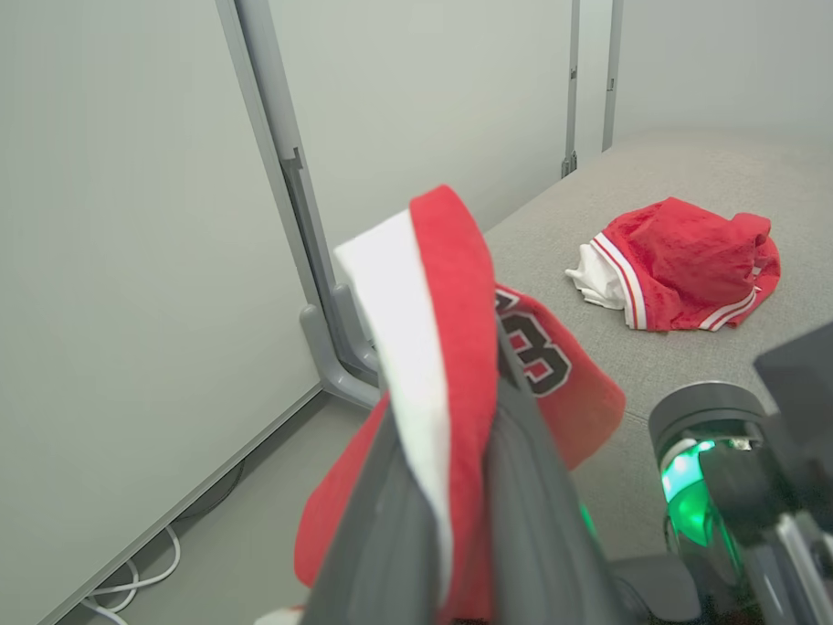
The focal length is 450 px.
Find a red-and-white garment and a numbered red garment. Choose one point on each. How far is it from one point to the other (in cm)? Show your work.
Red-and-white garment: pixel (682, 266), depth ≈ 44.9 cm
Numbered red garment: pixel (454, 275), depth ≈ 8.1 cm
Gap in the image plane ≈ 21.6 cm
Depth gap = 44.9 − 8.1 = 36.8 cm
Straight-line distance = √(gap in the image plane² + depth gap²) = √(21.6² + 36.8²) = 42.7 cm
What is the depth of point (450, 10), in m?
0.917
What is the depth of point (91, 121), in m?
0.475
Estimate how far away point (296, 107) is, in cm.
68.7
